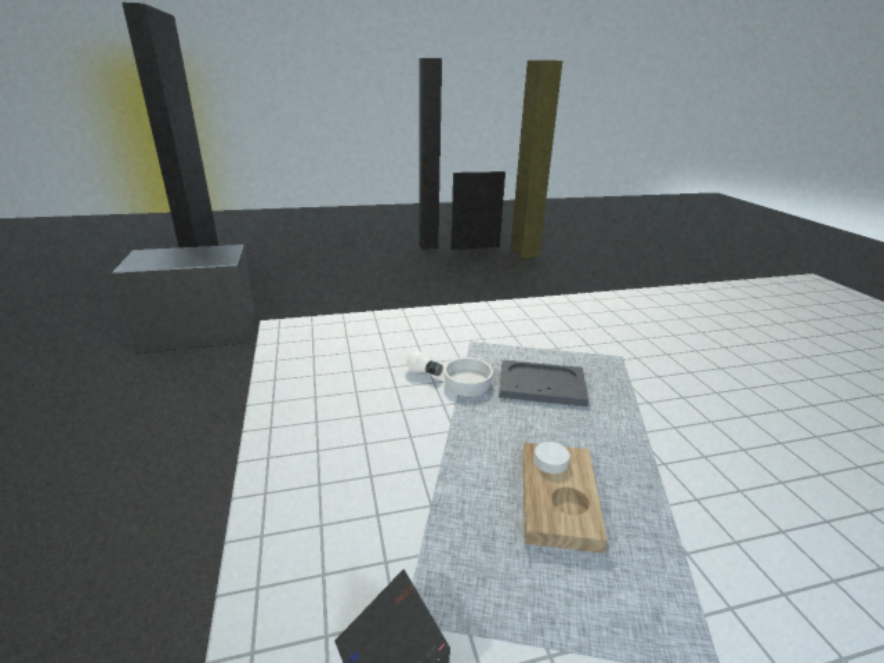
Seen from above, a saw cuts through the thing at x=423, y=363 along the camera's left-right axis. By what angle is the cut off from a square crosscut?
About 58 degrees
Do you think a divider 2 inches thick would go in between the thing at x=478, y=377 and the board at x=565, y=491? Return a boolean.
True
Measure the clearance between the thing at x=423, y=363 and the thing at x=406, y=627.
About 12 inches
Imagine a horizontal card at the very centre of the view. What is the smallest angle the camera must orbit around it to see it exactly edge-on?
About 28 degrees
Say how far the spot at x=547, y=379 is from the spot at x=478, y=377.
About 3 inches
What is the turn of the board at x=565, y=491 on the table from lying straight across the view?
About 83 degrees
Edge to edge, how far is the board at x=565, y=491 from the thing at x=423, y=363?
About 6 inches
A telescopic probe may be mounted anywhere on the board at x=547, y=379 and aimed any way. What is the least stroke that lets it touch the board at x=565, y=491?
About 4 inches
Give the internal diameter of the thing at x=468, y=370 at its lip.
About 2 inches
